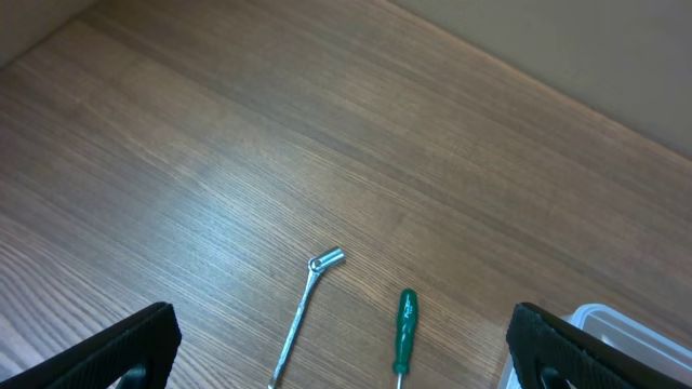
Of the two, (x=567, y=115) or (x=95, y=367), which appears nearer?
(x=95, y=367)

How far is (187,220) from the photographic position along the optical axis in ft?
1.142

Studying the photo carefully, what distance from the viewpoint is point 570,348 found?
0.070 meters

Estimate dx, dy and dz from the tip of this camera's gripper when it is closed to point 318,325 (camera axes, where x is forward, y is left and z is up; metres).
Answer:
(0.229, 0.025, -0.087)

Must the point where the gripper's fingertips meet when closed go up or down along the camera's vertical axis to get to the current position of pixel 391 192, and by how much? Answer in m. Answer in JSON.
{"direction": "up", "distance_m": 0.037}

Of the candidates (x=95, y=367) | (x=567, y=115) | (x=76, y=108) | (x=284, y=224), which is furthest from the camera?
(x=567, y=115)

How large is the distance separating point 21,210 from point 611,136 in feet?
2.216

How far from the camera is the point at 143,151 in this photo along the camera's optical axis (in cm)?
37.2

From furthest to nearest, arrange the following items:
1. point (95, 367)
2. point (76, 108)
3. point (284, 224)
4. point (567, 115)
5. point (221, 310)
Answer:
1. point (567, 115)
2. point (76, 108)
3. point (284, 224)
4. point (221, 310)
5. point (95, 367)

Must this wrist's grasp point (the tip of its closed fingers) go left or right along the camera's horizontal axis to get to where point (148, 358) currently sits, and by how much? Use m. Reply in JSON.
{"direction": "left", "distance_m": 0.046}

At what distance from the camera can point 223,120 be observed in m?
0.398

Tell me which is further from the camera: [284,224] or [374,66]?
[374,66]

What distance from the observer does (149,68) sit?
1.361 ft

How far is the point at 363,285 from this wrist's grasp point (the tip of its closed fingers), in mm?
254

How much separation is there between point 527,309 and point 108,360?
9.4 centimetres

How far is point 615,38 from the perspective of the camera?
1.296 feet

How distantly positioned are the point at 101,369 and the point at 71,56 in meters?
0.483

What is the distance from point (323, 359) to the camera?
0.313m

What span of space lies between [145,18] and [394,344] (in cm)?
48.7

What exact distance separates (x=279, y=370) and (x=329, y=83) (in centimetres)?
32.1

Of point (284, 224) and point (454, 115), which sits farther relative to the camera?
point (454, 115)

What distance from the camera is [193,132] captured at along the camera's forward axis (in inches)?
15.26

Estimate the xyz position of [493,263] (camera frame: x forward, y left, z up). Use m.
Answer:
(0.367, -0.154, -0.071)

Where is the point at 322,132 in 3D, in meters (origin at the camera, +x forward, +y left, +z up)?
(0.407, 0.027, 0.073)

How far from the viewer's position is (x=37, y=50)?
1.336ft

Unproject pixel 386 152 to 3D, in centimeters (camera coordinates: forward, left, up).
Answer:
(40.6, -4.6, 4.9)

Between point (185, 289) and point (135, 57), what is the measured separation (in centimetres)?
29.0
